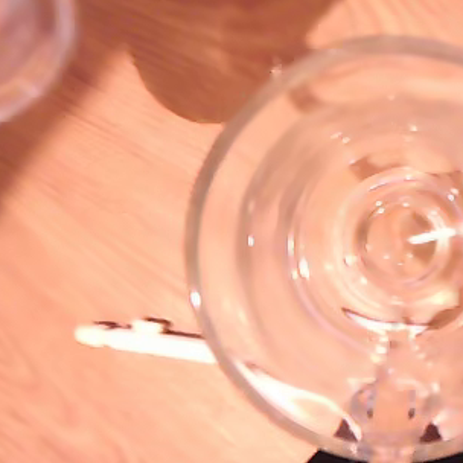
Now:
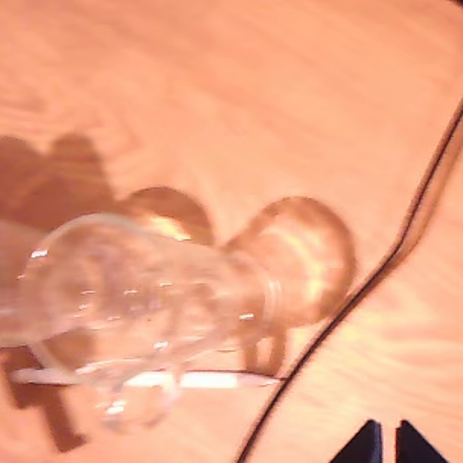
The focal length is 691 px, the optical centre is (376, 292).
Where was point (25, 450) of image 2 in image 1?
[85, 443]
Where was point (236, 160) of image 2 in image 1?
out of view
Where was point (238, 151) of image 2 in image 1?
out of view
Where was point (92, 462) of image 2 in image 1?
out of view
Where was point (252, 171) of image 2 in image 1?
out of view
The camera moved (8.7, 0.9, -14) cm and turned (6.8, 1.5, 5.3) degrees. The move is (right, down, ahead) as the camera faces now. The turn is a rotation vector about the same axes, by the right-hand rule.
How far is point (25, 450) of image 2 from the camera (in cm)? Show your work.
Same point in image 1: (85, 443)
Lens distortion: small
Without the rotation = (85, 443) rotated by (-6.8, -1.5, -5.3) degrees = (72, 563)
Disparity in y = 563 − 450 = 113 px
Pixels from centre = 563 − 292 = 271 px
Depth = (focal length × move down − pixels from centre × move ahead) ÷ disparity = (691 × 0.9 − 271 × (-14)) ÷ 113 = (621.9 − (-3794)) ÷ 113 = 4415.9 ÷ 113 = 39.1 cm
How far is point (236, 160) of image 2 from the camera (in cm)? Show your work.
Same point in image 1: out of view, so can't triangulate
Depth by eye ≈ 36.3 cm
